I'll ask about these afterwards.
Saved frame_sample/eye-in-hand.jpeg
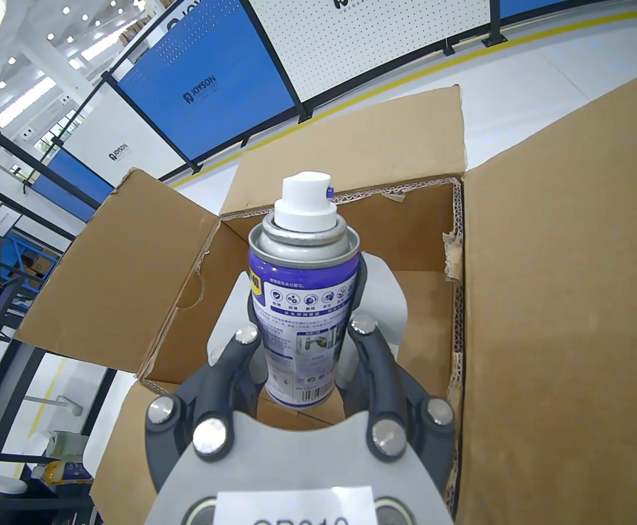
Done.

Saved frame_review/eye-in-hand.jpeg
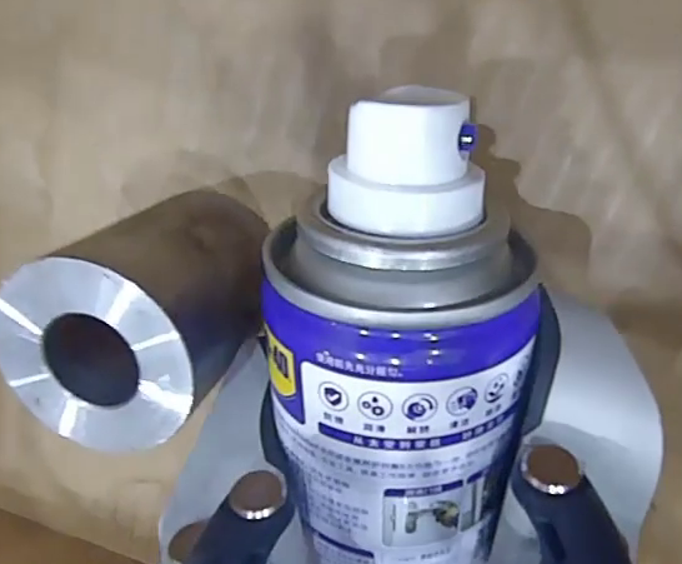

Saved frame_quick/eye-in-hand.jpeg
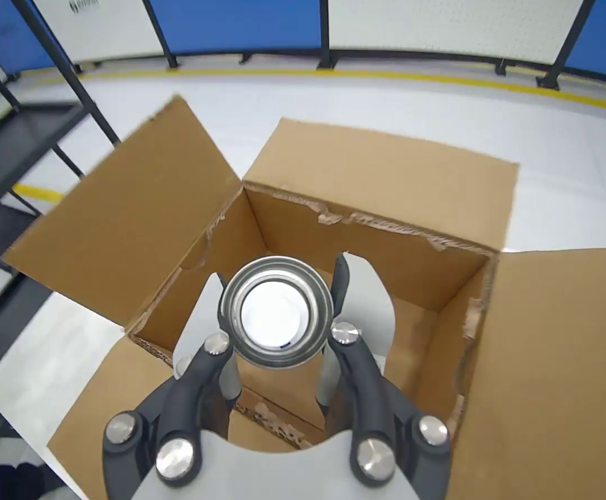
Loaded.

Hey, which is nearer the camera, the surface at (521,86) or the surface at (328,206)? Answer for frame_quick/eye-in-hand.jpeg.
surface at (328,206)
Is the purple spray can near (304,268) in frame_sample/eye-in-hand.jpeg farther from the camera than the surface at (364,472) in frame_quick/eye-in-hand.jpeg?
yes
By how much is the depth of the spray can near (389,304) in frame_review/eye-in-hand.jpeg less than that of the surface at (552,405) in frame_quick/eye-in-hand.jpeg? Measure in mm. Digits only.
68
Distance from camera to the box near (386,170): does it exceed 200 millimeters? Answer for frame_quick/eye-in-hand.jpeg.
yes
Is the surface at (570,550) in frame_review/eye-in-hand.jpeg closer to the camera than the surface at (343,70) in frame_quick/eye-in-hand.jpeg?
yes
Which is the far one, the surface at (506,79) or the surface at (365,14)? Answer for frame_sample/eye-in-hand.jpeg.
surface at (365,14)
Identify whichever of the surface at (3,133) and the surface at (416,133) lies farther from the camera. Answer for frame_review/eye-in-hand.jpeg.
surface at (3,133)
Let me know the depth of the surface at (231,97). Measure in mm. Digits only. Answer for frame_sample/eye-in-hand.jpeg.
2078
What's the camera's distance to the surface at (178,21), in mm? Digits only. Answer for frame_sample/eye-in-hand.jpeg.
1617
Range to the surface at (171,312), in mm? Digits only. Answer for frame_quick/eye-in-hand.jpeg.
307
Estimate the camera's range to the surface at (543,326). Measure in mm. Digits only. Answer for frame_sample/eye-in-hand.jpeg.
101
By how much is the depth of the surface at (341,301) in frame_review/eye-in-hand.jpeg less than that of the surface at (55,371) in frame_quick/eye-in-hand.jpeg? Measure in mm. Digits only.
283
